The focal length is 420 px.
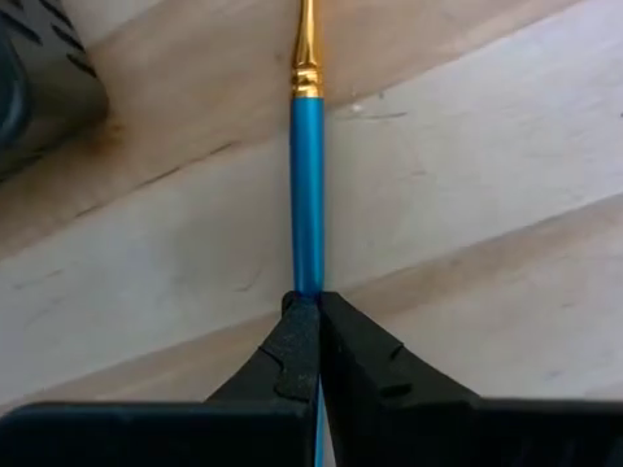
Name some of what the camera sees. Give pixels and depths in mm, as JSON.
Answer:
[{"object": "blue-handled paintbrush", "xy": [305, 195], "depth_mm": 100}]

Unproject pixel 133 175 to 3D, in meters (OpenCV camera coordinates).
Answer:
(-0.048, -0.015, 0.109)

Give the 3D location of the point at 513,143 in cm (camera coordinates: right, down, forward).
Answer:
(4.5, -2.0, 9.8)

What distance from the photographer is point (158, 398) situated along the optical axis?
12.2 centimetres

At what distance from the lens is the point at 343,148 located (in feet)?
0.335

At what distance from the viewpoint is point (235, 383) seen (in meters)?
0.061

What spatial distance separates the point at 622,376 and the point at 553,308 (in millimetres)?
24

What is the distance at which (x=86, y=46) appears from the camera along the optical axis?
103 millimetres

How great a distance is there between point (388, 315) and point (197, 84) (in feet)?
0.248

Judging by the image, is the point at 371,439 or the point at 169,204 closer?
the point at 371,439

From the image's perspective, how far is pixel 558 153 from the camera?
0.098m

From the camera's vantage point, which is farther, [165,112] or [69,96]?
[165,112]

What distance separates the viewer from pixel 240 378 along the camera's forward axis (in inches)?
2.48

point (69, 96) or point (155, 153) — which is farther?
point (155, 153)

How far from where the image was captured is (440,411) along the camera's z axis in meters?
0.042

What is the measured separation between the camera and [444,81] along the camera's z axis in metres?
0.097

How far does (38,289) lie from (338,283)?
0.089 m

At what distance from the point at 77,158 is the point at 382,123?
81 mm
